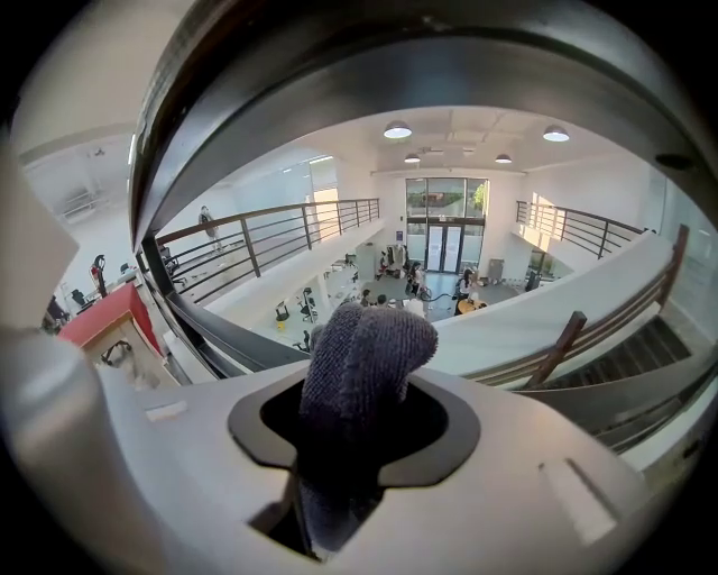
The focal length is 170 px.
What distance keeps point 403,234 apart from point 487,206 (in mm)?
3672

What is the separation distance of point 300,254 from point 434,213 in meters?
5.95

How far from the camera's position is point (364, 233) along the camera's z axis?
5095 mm

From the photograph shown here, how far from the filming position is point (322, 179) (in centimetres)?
446.3

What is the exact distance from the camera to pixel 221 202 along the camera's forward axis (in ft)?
17.74

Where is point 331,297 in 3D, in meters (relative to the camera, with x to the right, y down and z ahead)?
(-0.693, 0.349, 4.194)

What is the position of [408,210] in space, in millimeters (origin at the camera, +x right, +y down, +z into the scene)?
(2109, -3079, 6725)

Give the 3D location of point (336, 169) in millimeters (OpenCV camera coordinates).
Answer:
(-611, -3007, 3959)

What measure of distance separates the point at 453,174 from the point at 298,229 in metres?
6.26

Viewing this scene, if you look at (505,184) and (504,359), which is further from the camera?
(505,184)

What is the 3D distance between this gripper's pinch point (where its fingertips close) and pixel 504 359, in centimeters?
250.5

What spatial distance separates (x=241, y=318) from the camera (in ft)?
5.49

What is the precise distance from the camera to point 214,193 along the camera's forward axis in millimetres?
5057

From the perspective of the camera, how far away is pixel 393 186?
20.928 ft

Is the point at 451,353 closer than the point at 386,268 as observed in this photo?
Yes

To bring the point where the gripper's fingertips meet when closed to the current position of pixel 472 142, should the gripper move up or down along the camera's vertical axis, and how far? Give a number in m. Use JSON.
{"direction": "up", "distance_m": 4.555}

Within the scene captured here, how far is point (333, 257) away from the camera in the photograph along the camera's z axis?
3600mm

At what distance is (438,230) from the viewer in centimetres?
672.5

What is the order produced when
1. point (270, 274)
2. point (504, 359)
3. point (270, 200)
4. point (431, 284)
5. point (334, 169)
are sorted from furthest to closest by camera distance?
point (431, 284), point (270, 200), point (334, 169), point (270, 274), point (504, 359)

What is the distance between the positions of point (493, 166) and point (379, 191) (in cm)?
452.1

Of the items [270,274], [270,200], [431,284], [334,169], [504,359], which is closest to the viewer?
[504,359]

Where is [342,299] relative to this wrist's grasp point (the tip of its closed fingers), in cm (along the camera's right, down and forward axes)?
(-43.7, 38.3, 442.2)

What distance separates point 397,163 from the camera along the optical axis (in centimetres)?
564.0

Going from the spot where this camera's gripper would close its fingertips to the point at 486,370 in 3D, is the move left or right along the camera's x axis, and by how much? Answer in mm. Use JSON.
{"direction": "right", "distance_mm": 1643}

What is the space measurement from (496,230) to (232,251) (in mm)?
8246

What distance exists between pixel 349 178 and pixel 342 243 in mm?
2362

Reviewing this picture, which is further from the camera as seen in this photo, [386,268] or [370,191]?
[386,268]
